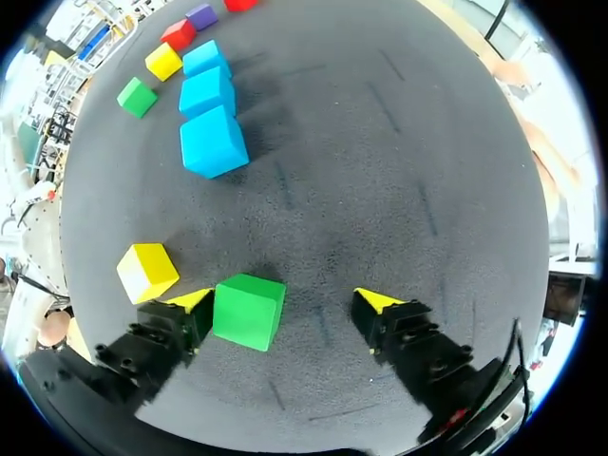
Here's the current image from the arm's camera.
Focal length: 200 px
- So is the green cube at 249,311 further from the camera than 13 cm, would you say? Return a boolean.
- false
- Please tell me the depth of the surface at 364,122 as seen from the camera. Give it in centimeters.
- 11.2 cm
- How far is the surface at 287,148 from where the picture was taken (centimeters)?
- 11.7 cm
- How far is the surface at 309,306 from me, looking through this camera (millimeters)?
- 109 mm
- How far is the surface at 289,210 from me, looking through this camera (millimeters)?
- 114 mm
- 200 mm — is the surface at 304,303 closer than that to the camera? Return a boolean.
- true
